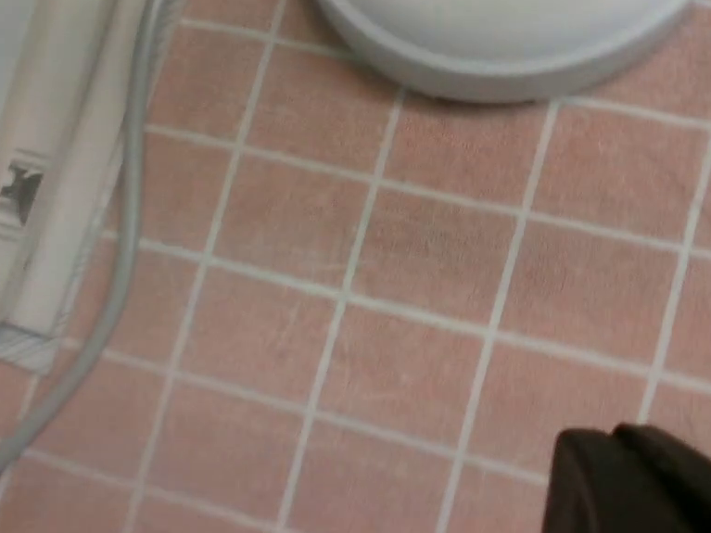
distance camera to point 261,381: 0.27m
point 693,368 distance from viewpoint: 0.26m
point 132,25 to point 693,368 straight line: 0.21m
